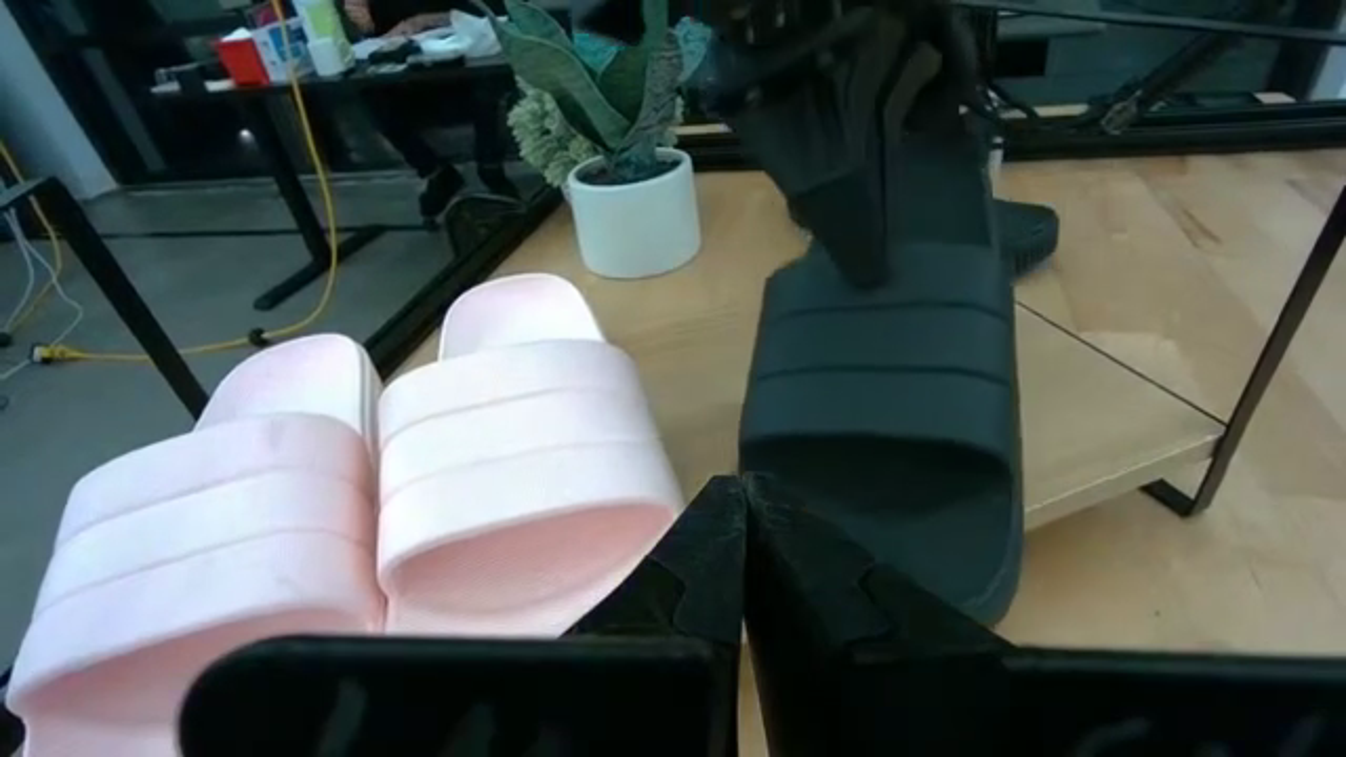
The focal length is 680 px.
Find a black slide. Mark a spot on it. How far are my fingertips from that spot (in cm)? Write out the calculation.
Where the fingertips would meet: at (742, 504), depth ≈ 11.0 cm
Black slide: at (880, 406), depth ≈ 20.7 cm
Forward = object depth − fingertip depth = 20.7 − 11.0 = 9.7 cm
Right of the fingertips ≈ 5.1 cm
Down from the fingertips ≈ -1.3 cm
Total distance = √(forward² + right² + down²) = √(9.7² + 5.1² + (-1.3)²) = 11.0 cm
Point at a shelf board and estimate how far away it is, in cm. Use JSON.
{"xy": [1115, 432], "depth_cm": 26.9}
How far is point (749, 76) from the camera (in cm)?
19.9
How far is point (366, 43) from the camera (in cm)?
231.3
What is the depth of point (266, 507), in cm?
21.0
